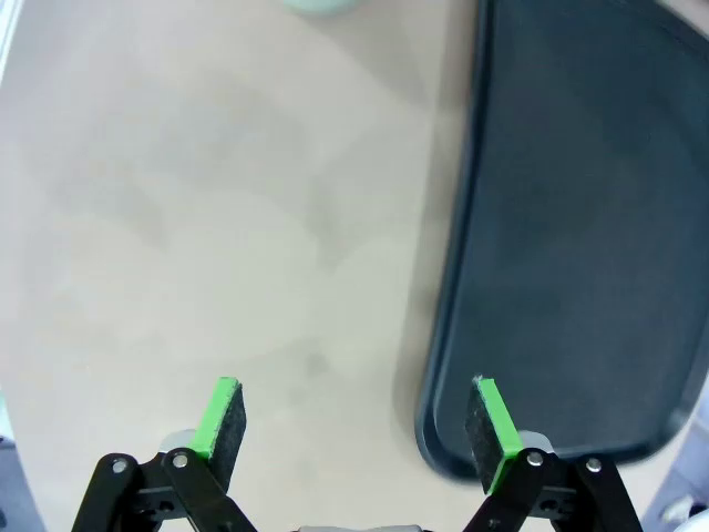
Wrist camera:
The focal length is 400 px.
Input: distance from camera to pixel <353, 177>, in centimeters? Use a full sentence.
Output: Pixel <353, 177> sits 20.1 centimeters from the camera.
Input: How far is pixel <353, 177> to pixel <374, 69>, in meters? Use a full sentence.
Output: The estimated distance from pixel <374, 69> to pixel <353, 177> is 0.059 meters.
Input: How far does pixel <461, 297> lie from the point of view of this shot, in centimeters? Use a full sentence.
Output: Pixel <461, 297> appears at a camera distance of 21.6 centimeters.
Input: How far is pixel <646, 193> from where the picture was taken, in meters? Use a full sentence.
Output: Pixel <646, 193> sits 0.212 meters from the camera.
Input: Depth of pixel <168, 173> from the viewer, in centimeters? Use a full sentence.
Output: The distance between the lens and pixel <168, 173> is 19.2 centimeters.
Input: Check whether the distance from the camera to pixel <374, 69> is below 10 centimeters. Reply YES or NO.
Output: NO
